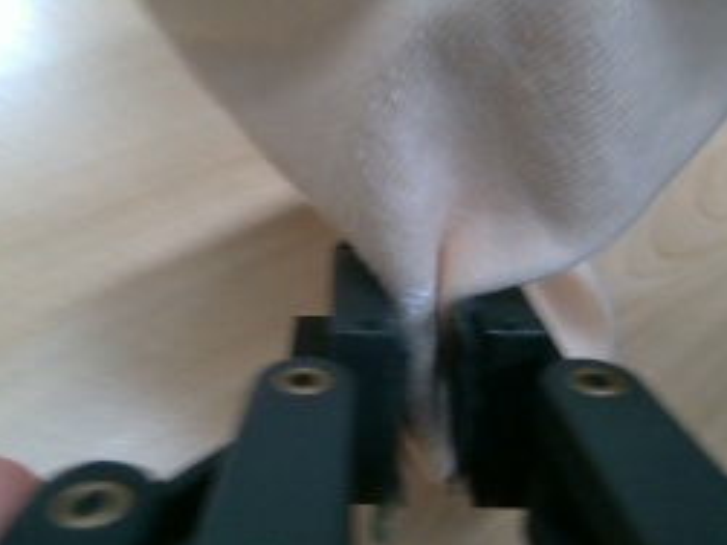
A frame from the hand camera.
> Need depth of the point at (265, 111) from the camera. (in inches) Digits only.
3.6
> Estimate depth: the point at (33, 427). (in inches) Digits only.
4.2
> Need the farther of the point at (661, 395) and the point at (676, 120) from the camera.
point at (661, 395)
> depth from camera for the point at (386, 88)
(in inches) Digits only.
3.0
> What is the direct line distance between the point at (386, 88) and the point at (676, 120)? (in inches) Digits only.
1.6
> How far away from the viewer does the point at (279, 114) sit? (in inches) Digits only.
3.6
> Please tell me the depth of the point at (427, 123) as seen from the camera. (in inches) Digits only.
3.2
